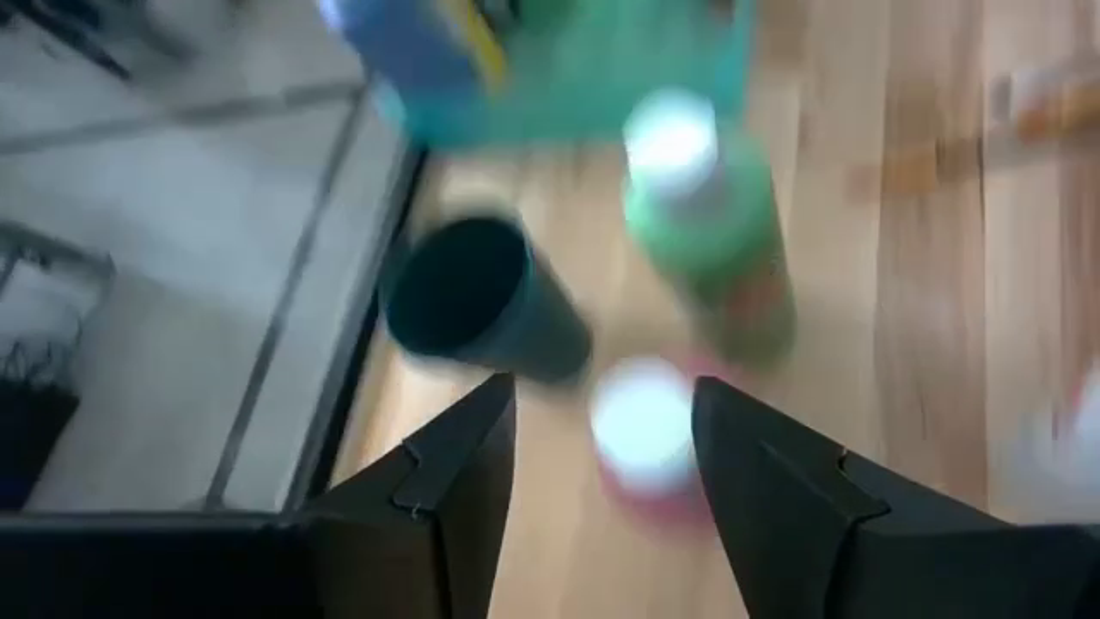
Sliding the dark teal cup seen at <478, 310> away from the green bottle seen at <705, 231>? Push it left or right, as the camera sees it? left
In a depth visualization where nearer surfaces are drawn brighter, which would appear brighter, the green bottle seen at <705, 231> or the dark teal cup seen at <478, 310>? the green bottle
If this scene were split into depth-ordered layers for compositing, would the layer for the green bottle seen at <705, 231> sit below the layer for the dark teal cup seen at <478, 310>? no
